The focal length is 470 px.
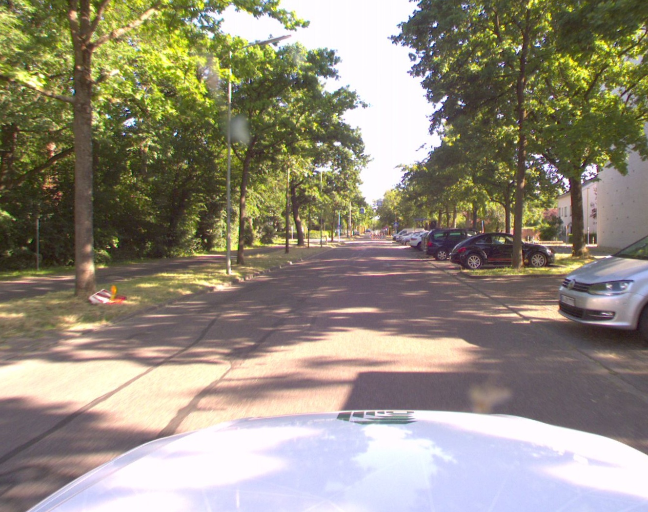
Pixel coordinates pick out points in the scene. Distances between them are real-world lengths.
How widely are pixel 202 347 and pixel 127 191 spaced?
25052 mm

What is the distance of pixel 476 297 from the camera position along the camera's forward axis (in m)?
10.6

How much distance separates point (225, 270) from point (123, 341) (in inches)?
474

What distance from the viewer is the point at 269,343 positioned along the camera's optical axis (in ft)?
22.7

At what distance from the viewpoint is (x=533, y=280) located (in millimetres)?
13809

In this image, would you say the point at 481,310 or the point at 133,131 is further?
the point at 133,131

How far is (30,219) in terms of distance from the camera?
21022 mm

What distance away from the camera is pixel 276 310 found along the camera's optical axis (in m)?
9.94

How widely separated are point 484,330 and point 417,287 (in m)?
6.02

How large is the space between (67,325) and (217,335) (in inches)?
121

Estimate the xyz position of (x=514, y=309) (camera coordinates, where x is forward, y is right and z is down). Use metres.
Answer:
(8.90, 3.71, 1.02)

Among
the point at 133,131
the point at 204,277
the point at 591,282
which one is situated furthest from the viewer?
the point at 133,131

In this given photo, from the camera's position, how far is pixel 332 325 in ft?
25.9

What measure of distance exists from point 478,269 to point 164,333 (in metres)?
12.3

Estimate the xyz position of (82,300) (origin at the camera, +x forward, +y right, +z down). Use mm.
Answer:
(10545, -4989, 892)

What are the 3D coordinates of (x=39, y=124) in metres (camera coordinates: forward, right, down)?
(14.90, -8.41, -3.92)

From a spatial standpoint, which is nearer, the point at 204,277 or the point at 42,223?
the point at 204,277

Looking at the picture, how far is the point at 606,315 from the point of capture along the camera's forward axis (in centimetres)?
591

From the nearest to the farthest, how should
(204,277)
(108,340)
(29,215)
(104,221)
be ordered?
(108,340)
(204,277)
(29,215)
(104,221)

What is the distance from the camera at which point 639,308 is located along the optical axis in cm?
577

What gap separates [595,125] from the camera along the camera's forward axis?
42.1 feet

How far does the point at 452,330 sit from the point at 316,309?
3270mm

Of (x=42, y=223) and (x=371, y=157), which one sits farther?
(x=371, y=157)
